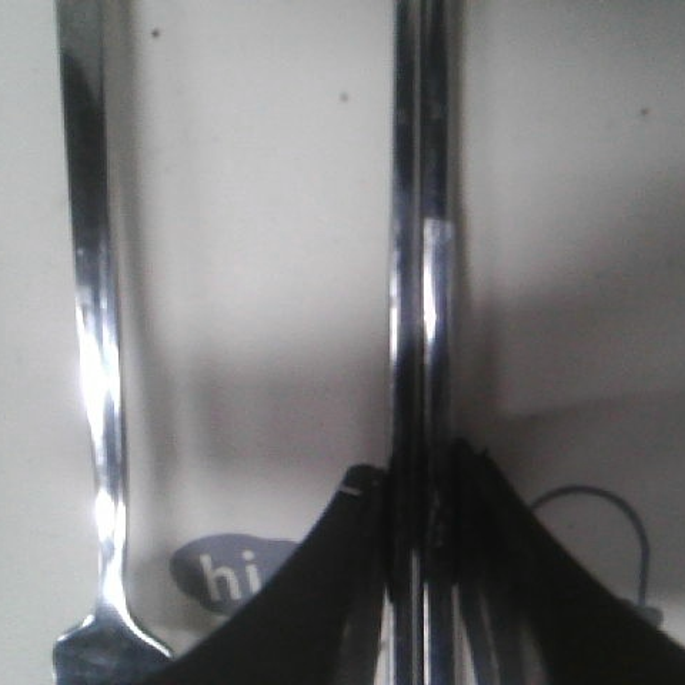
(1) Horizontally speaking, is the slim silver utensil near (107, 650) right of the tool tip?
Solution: no
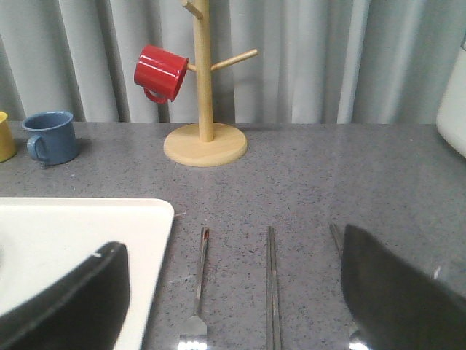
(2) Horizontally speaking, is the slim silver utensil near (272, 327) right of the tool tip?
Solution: yes
